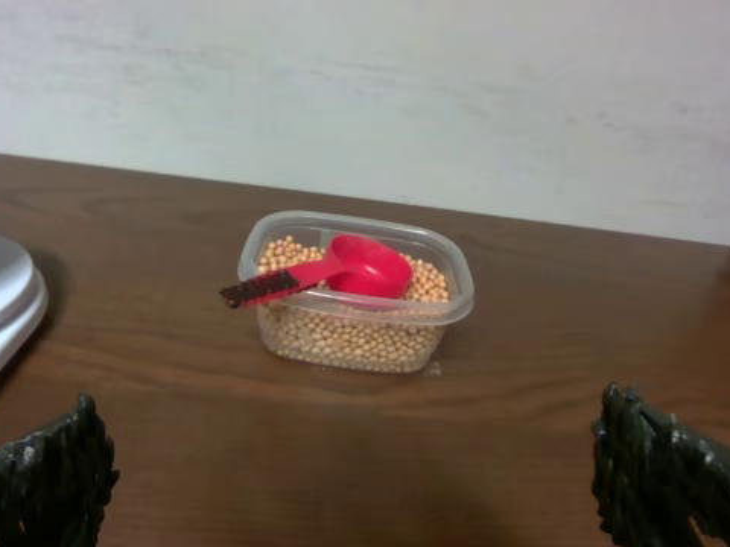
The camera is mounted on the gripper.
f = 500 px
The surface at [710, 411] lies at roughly 38 cm from the camera.
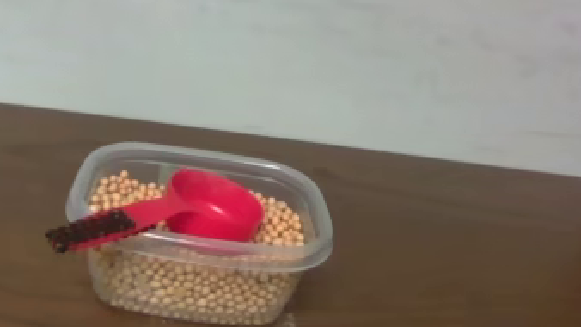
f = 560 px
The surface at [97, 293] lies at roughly 34 cm from the camera.
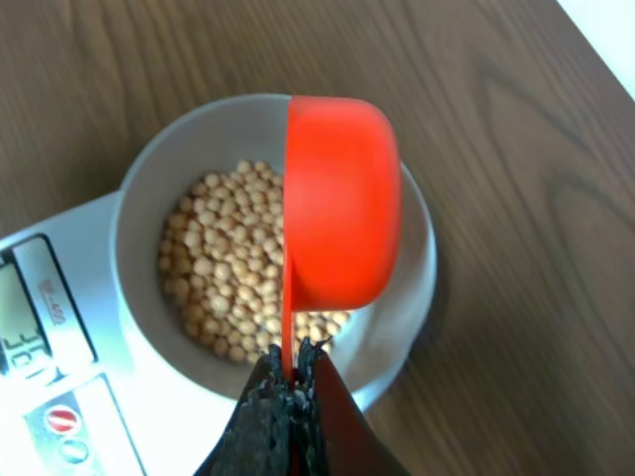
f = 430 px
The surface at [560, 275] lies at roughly 28 cm from the camera.
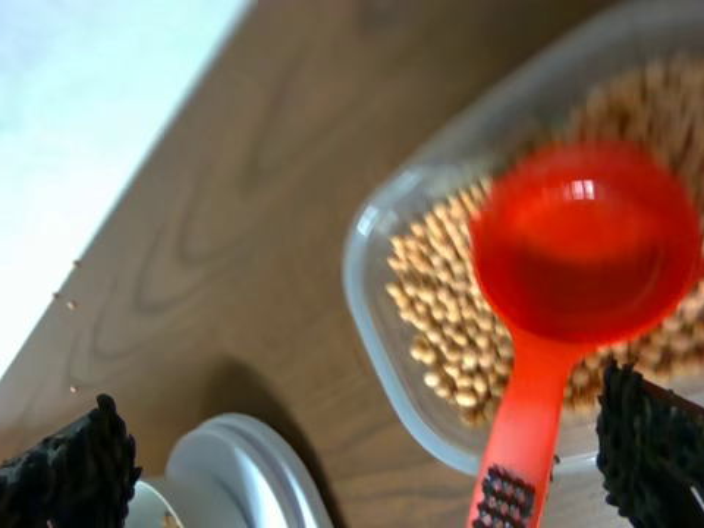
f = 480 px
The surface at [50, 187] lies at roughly 40 cm from the camera.
